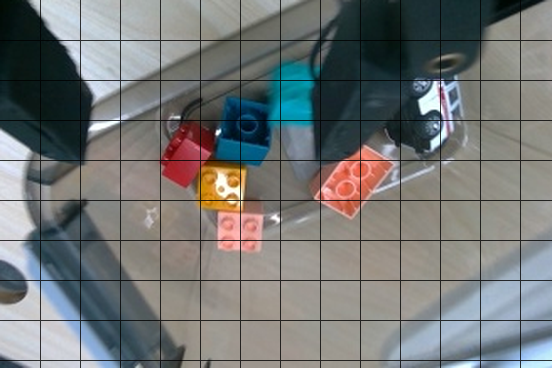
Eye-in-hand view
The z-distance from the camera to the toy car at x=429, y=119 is twenty-one centimetres.
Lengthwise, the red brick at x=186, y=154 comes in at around four centimetres.
